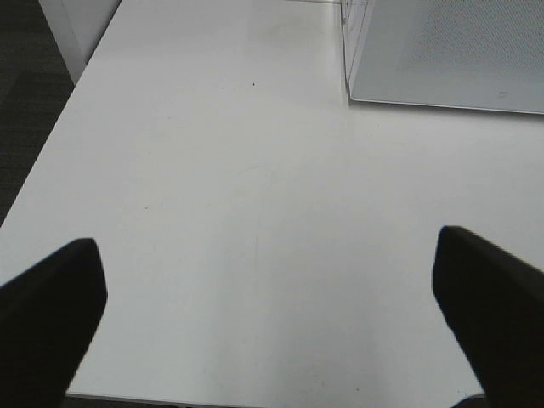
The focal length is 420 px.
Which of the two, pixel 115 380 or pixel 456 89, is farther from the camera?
pixel 456 89

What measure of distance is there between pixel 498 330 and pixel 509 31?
429 millimetres

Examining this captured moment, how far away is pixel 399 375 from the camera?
1.119ft

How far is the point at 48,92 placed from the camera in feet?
5.134

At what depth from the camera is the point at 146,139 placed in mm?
490

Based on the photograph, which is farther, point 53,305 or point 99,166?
point 99,166

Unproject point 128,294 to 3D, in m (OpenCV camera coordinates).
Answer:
(-0.126, 0.097, 0.374)

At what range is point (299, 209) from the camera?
0.436 m

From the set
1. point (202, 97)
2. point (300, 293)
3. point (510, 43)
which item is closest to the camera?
point (300, 293)

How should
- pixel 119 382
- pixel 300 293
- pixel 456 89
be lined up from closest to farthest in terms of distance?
pixel 119 382 → pixel 300 293 → pixel 456 89

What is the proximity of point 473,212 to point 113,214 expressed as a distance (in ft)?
1.214

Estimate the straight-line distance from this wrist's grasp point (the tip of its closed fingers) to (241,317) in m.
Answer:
0.259

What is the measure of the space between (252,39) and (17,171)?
1064mm

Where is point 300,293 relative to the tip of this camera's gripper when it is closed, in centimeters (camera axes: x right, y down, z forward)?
(2.7, 6.6, 26.0)

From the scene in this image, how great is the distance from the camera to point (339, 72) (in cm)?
57.7

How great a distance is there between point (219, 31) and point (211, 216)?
33.2 cm

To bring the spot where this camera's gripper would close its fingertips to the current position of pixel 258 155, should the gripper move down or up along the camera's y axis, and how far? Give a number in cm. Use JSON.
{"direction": "up", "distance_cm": 6.7}

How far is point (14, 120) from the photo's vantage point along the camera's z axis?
1.472 meters

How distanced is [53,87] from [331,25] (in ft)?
4.268

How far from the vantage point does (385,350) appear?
0.352m

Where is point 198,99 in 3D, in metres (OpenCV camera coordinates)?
(-0.092, -0.110, 0.536)

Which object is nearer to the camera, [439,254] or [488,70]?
[439,254]

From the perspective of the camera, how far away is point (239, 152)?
48.3cm

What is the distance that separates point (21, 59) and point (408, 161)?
1.720 m

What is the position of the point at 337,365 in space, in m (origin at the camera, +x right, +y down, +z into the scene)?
(0.055, 0.147, 0.344)

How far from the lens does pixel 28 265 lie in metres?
0.388

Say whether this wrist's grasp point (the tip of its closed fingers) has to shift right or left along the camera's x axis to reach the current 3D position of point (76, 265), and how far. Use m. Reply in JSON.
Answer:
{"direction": "left", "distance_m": 0.048}
